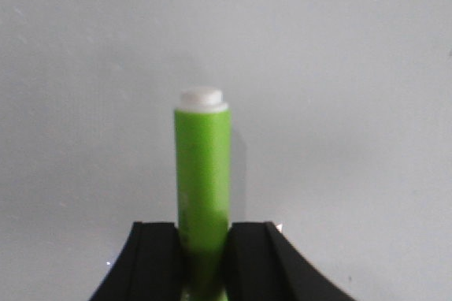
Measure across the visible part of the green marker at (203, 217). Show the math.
Physical size: about 1.3 cm
Opposite edges: (178, 217), (228, 217)
Size in the image = 228 - 178 = 50 px
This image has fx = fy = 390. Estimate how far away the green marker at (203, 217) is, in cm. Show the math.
Distance = focal length * physical size / size in the image = 390 * 1.3 / 50 = 10.1 cm
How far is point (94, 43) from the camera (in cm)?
13.1
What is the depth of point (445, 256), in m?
0.152
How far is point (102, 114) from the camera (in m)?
0.135
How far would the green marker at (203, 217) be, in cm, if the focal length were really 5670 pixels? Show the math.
Distance = focal length * physical size / size in the image = 5670 * 1.3 / 50 = 147.4 cm
